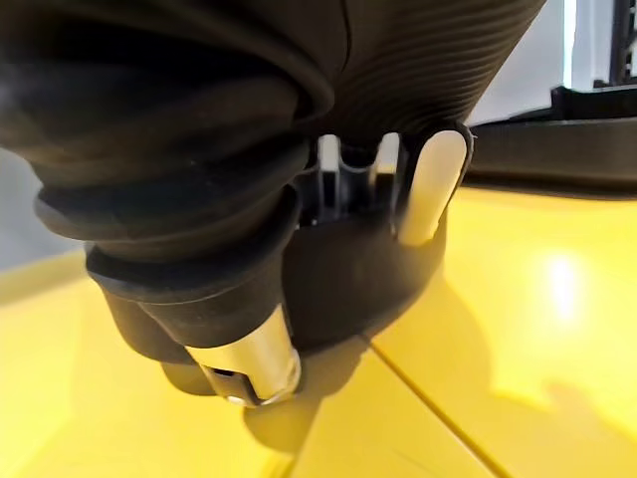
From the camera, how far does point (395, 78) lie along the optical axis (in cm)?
6.6

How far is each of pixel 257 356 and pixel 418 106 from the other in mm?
77

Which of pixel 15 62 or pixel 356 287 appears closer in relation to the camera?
pixel 15 62

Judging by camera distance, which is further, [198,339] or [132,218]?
[198,339]

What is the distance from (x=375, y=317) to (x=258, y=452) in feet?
0.23

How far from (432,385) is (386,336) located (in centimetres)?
3.0

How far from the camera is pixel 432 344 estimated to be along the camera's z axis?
0.390ft

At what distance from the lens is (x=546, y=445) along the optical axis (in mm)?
76

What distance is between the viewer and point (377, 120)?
0.08 m

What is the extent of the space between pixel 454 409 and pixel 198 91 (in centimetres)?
10.6

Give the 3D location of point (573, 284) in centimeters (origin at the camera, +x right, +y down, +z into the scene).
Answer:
(11.6, 1.5, 13.1)

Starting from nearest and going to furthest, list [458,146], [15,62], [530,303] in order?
[15,62], [458,146], [530,303]

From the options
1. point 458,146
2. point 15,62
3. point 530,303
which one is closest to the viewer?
point 15,62

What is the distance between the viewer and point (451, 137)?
3.29 inches

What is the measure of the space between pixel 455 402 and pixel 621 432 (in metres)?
0.04

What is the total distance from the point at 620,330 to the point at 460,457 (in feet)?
0.26

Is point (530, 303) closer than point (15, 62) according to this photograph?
No

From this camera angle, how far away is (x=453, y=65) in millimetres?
63

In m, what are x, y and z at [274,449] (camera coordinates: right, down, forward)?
(-0.012, 0.063, 0.094)

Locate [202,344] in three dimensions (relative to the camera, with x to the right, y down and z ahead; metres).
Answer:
(-0.026, 0.023, 0.073)

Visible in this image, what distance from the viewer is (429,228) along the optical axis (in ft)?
0.35

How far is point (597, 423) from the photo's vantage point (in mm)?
78

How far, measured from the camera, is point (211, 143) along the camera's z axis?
0.166 ft
